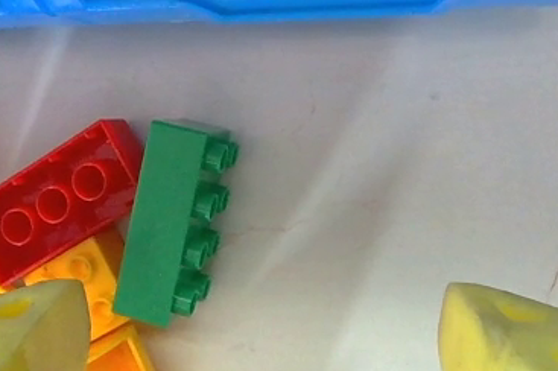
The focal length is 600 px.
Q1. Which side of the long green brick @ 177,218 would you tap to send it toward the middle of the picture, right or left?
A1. left

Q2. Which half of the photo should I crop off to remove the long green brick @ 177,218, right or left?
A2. left

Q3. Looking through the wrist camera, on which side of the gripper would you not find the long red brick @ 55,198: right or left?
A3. right

